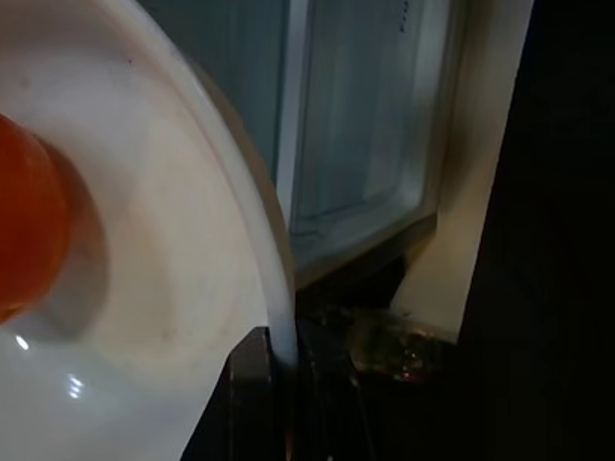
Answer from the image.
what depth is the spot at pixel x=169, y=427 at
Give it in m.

0.156 meters

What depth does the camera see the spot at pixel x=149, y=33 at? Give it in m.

0.081 meters

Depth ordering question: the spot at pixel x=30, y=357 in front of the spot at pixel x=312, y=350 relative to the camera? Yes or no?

no

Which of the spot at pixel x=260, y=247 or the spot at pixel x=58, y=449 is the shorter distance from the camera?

the spot at pixel x=260, y=247

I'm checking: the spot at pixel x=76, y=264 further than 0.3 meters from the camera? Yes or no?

no

